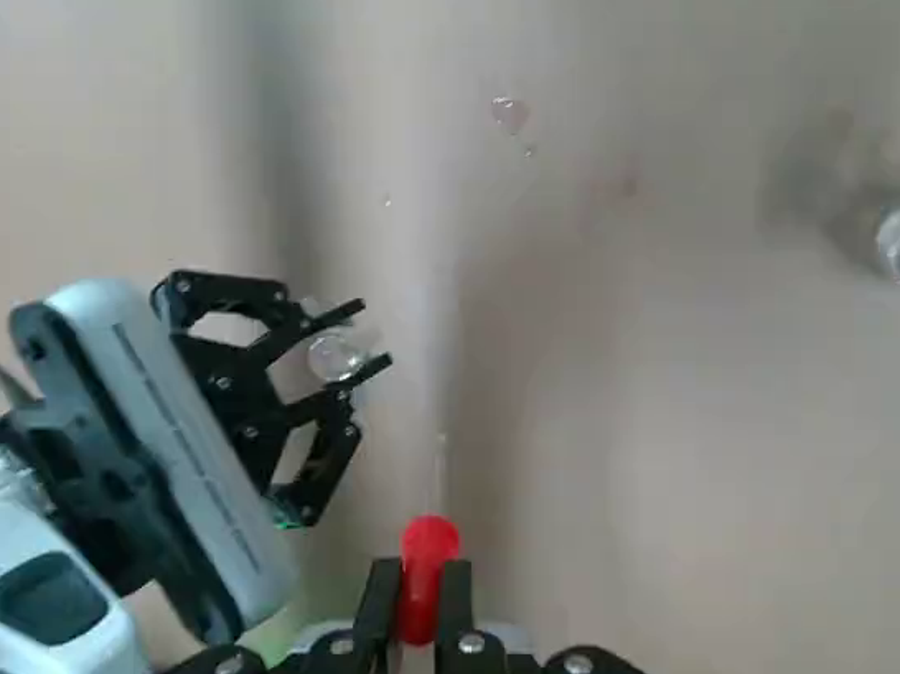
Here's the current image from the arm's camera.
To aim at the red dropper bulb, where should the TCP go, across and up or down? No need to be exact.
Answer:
Right: 0 cm and up: 1 cm
